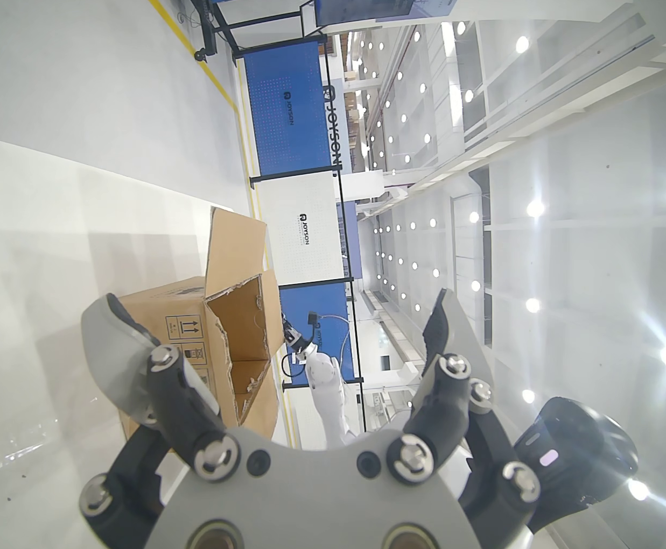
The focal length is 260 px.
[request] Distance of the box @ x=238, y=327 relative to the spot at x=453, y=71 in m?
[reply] 5.65 meters
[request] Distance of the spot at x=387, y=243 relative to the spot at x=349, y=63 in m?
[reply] 4.42 meters
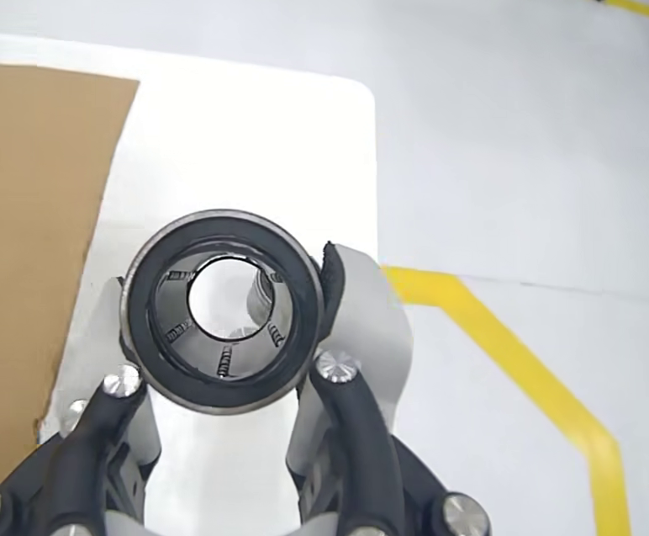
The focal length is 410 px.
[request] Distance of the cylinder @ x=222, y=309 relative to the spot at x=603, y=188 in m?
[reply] 1.47 meters
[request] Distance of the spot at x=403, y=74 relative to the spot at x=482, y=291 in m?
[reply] 0.77 meters
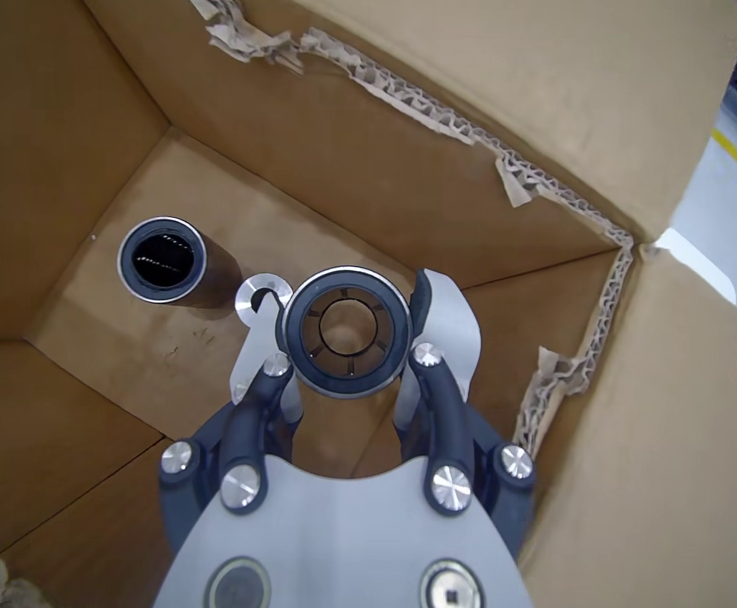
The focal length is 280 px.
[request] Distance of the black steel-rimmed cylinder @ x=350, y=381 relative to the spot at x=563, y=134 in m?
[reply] 0.11 meters
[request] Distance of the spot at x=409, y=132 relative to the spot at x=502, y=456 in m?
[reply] 0.11 meters
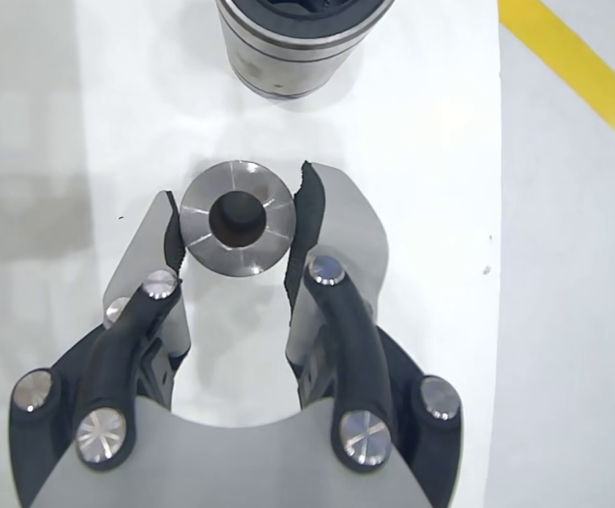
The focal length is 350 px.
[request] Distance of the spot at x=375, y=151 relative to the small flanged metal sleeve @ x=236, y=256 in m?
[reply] 0.09 meters
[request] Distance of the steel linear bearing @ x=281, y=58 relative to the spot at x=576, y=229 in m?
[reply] 0.96 meters
